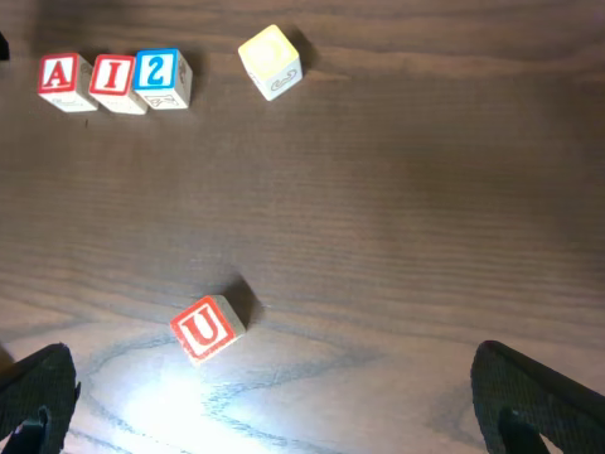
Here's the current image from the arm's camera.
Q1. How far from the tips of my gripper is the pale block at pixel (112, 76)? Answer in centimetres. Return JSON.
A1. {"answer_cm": 24.9}

